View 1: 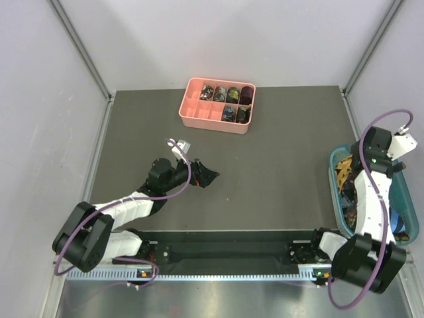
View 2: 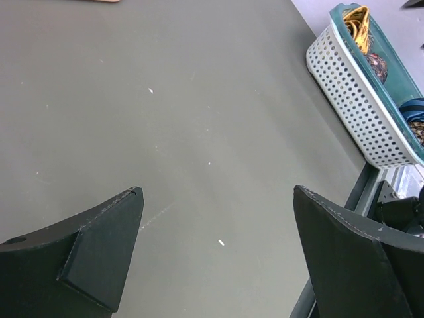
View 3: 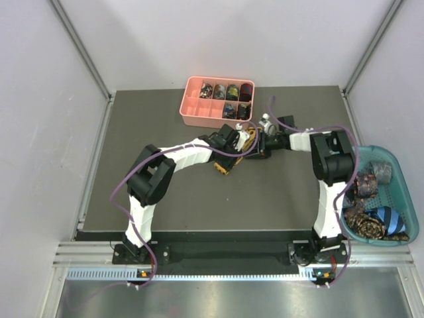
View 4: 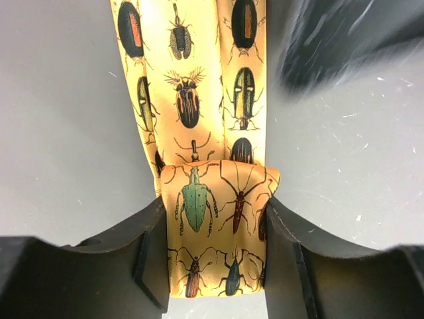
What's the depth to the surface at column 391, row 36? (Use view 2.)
59.6 centimeters
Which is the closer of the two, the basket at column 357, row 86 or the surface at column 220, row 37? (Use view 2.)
the surface at column 220, row 37
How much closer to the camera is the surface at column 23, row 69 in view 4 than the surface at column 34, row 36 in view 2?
10.9 centimeters
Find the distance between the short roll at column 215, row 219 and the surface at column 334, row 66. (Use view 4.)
7.9 centimeters
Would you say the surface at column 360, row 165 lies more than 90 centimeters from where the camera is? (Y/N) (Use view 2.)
N
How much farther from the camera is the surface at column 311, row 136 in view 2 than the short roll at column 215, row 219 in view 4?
33.5 centimeters
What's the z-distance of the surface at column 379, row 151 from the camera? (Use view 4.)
14.2 centimeters
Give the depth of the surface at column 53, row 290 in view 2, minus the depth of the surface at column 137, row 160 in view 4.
-7.8 centimeters
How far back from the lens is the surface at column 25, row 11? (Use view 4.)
12.4 centimeters
